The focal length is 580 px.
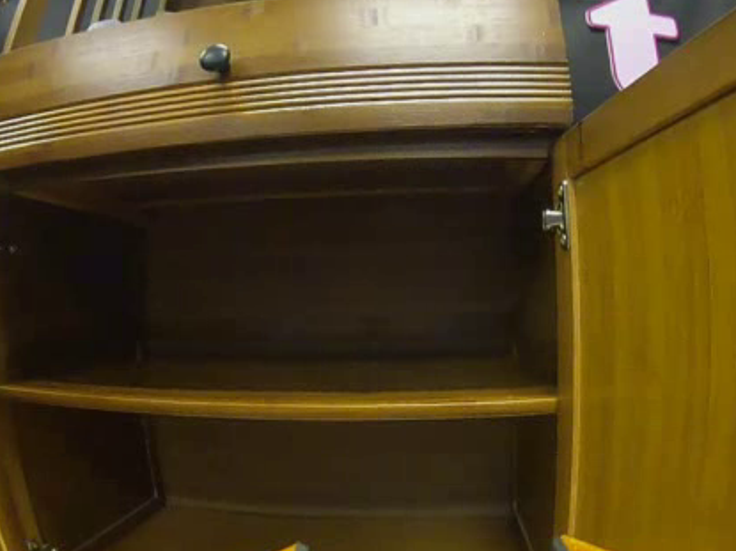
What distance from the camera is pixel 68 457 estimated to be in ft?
1.958

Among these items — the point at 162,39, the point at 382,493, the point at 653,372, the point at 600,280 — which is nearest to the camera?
the point at 653,372

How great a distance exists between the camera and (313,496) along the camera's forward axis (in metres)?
0.807

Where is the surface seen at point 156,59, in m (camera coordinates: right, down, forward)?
(-0.191, -0.218, 0.450)

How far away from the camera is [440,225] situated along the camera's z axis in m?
0.794

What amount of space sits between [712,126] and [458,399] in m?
0.306

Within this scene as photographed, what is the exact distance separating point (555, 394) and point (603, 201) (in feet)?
0.636

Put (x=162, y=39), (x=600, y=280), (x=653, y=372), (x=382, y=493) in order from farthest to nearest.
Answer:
(x=382, y=493) → (x=162, y=39) → (x=600, y=280) → (x=653, y=372)

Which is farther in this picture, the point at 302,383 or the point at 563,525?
the point at 302,383

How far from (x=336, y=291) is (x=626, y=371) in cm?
53.3

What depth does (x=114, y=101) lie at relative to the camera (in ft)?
1.470

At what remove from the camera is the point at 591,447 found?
1.235 ft

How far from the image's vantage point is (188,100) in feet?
1.450

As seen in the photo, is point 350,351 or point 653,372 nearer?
point 653,372

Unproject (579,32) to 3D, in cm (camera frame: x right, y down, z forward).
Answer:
(41.0, -55.3, 98.2)

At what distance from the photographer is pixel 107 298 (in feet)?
2.404

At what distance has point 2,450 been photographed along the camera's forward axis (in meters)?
0.477

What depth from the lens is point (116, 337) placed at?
74.8 centimetres

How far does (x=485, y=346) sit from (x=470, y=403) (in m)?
0.355

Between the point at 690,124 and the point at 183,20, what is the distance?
0.434 m

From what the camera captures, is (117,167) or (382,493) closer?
(117,167)

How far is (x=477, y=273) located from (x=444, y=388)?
321mm

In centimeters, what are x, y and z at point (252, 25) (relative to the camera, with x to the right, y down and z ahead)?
(-10.5, -24.8, 44.8)
